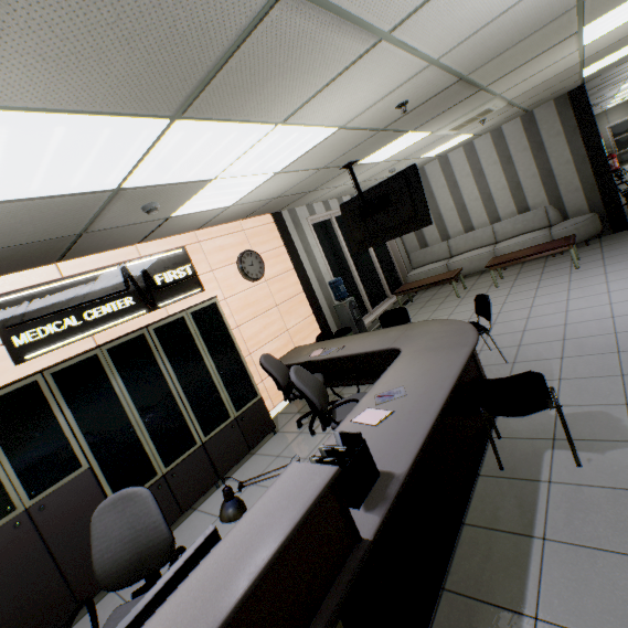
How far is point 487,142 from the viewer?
8796 millimetres

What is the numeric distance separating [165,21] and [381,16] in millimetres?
1262

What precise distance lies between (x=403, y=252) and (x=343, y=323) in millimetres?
4484

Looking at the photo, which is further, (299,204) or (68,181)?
(299,204)

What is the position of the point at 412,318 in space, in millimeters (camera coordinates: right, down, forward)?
(2234, 88, 8171)

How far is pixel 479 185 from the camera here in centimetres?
925

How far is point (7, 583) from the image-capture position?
2.92 m

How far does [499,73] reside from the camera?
4.07 m

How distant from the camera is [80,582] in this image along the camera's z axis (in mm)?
3273

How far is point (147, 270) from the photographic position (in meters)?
4.72

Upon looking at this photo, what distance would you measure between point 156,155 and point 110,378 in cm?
249

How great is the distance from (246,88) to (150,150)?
0.81 meters

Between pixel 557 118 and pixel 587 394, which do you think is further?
pixel 557 118

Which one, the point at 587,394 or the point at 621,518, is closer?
the point at 621,518

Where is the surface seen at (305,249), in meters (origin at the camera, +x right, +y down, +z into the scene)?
(-0.20, -1.38, 7.48)

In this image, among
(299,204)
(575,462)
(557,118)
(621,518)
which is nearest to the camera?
(621,518)

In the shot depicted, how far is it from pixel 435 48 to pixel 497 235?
762 cm

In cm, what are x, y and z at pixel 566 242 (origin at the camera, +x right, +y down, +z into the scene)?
(485, -139, 688)

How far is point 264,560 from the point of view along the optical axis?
1.38 meters

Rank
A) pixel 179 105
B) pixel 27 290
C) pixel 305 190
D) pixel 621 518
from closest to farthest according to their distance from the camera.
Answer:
pixel 179 105 → pixel 621 518 → pixel 27 290 → pixel 305 190

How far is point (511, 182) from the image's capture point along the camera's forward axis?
884 centimetres

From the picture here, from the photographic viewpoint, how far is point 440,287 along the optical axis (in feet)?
32.6

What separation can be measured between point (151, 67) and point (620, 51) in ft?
25.6
